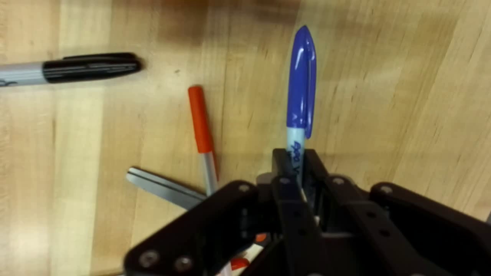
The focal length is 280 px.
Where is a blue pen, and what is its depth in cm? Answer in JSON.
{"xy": [301, 84], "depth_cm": 14.7}
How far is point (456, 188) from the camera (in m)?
0.225
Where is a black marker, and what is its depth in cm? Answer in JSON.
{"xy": [92, 68], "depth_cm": 15.5}
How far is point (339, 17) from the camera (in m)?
0.177
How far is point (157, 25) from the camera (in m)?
0.167
